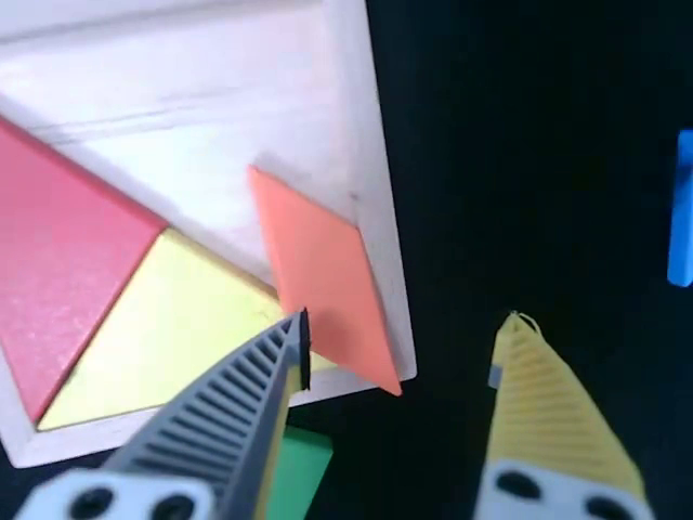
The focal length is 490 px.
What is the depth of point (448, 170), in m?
0.143
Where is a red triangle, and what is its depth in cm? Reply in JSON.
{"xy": [66, 249], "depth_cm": 12.8}
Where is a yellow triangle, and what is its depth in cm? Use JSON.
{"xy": [164, 335], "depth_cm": 14.0}
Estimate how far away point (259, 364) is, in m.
0.106
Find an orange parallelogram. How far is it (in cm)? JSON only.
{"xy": [326, 281], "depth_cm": 14.3}
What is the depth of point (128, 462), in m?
0.080
